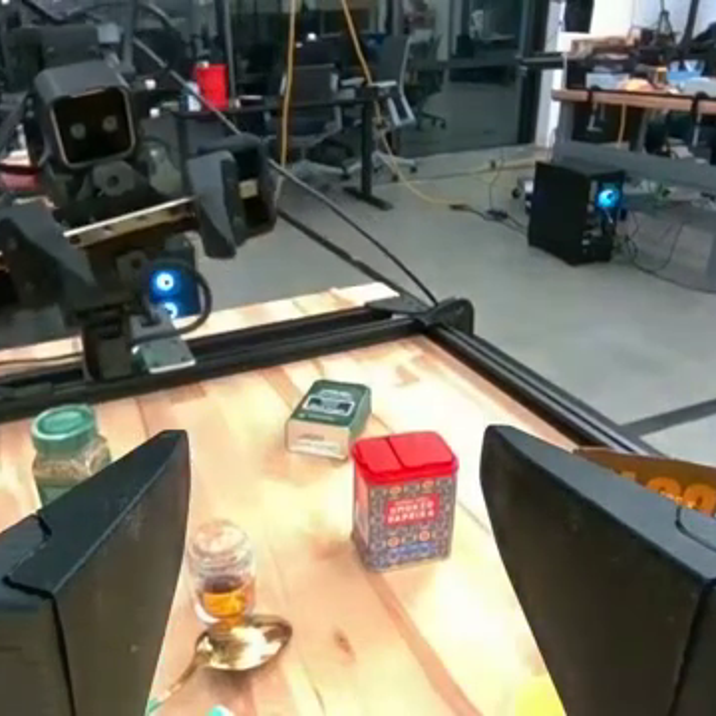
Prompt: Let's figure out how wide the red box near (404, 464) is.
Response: 66 mm

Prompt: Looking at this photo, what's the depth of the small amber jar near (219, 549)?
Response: 392 mm

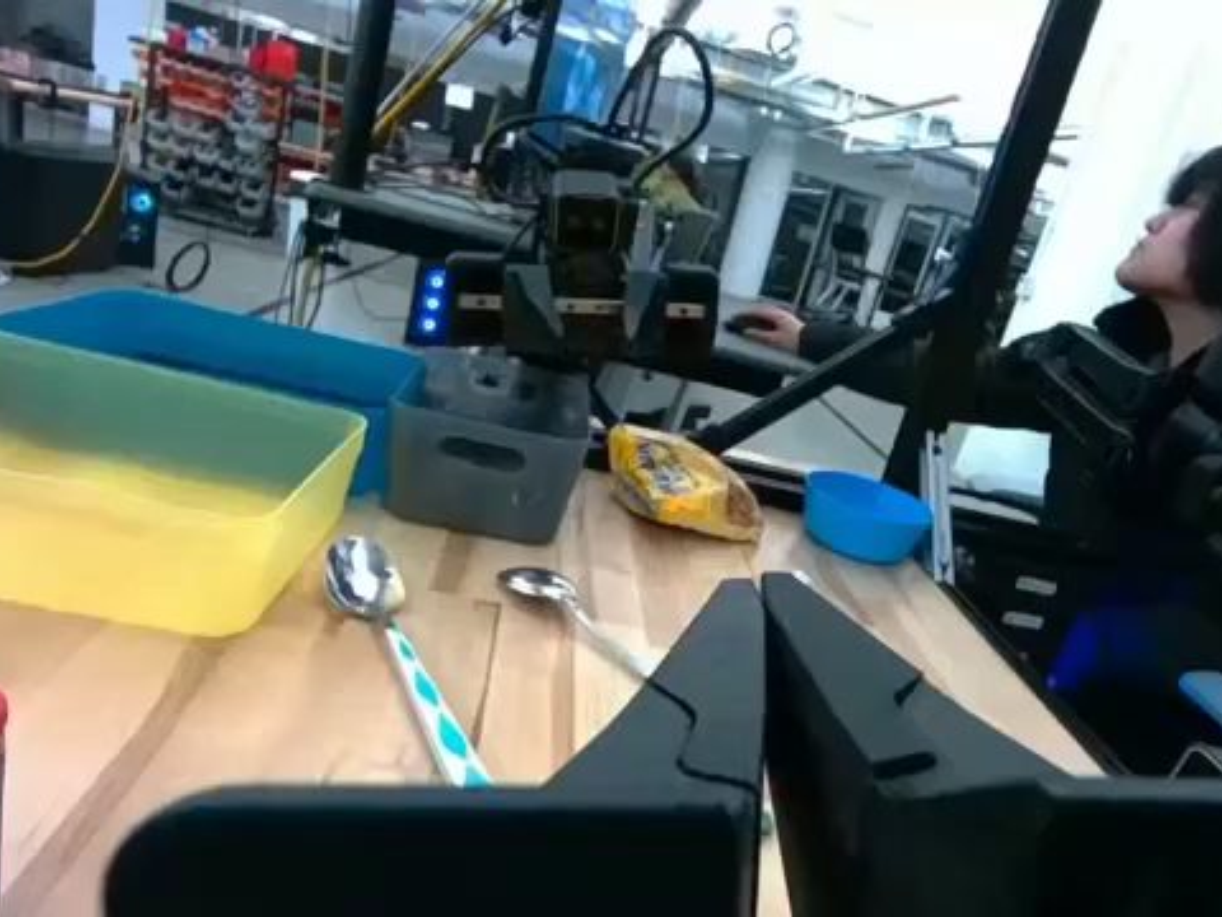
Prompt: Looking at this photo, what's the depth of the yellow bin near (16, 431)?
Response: 515 mm

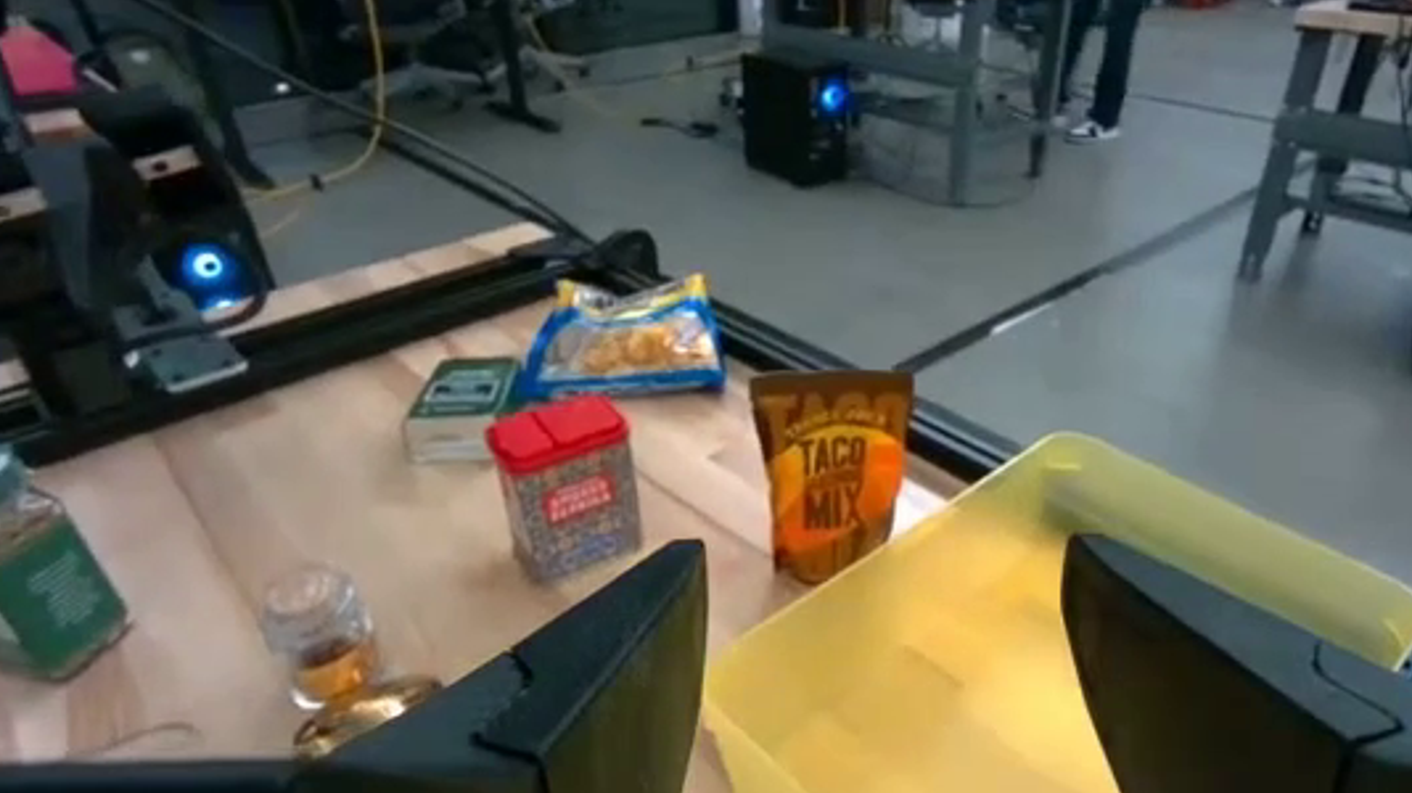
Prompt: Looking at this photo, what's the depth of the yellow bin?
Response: 366 mm

